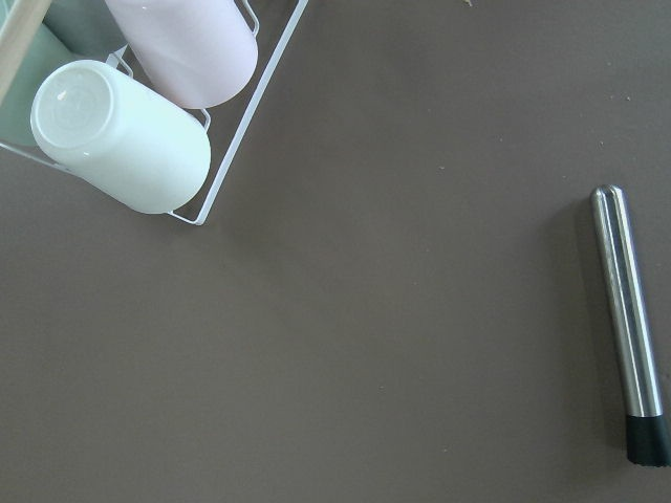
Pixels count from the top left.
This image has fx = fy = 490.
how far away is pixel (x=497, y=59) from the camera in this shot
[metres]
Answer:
around 0.394 m
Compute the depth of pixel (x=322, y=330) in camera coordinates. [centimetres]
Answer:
around 39.3 cm
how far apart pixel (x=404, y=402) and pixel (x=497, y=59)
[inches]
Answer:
around 11.3 in
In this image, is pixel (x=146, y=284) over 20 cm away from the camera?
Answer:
yes
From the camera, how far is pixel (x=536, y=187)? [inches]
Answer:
around 15.2 in
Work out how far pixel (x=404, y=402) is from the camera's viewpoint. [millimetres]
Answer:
around 385 mm
